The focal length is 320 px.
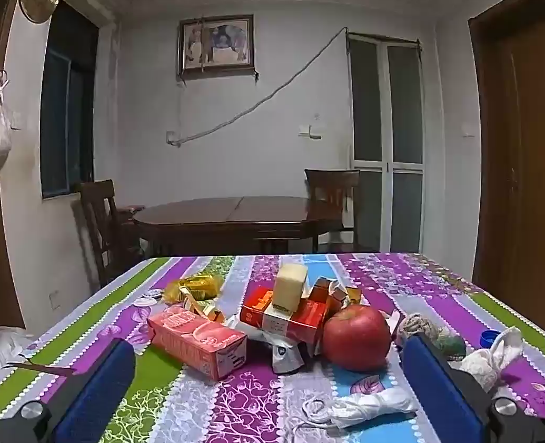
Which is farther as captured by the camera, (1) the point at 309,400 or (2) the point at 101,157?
(2) the point at 101,157

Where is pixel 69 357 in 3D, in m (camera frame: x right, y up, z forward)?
(-0.262, -0.168, 0.328)

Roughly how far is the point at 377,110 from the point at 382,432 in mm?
2591

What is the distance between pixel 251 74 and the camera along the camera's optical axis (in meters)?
2.306

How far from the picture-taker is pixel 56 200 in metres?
1.580

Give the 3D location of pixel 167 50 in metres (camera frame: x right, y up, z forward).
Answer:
(-0.833, 1.390, 2.246)

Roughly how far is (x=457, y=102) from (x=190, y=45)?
2142 mm

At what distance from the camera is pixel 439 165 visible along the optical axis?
2452 mm

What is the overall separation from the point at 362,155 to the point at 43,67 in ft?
7.623

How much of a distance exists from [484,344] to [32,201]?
72.47 inches

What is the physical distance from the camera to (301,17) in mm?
2251

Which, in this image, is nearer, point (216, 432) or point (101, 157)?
point (216, 432)

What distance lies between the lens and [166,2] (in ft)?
7.102

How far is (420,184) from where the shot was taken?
2.527 metres

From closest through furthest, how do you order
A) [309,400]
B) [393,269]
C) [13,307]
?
[309,400]
[393,269]
[13,307]

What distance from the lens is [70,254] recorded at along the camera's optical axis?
1.709 m

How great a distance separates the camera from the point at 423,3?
223.4 centimetres

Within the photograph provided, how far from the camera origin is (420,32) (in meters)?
2.296

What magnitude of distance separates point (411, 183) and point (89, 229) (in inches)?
96.15

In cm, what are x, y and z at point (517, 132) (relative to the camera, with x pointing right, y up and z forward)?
(167.5, 66.0, 169.5)

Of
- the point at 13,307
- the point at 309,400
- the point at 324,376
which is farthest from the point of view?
the point at 13,307

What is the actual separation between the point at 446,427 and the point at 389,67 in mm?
2852

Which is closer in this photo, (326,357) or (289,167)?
(326,357)
